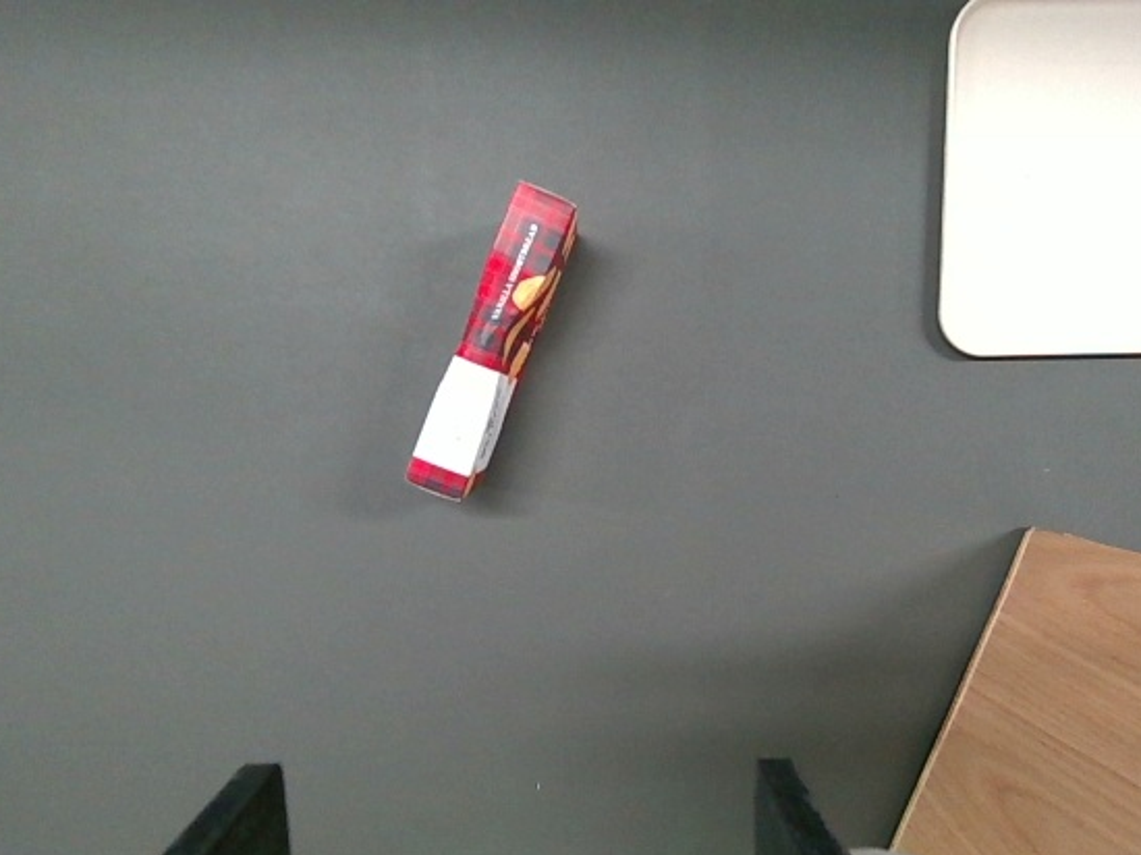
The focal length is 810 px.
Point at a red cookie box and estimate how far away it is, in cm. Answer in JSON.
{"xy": [496, 343], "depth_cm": 52.2}
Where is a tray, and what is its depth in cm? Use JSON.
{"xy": [1088, 169], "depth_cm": 61.0}
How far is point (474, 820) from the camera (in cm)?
67.1
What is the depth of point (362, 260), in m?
0.612
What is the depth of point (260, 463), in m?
0.631
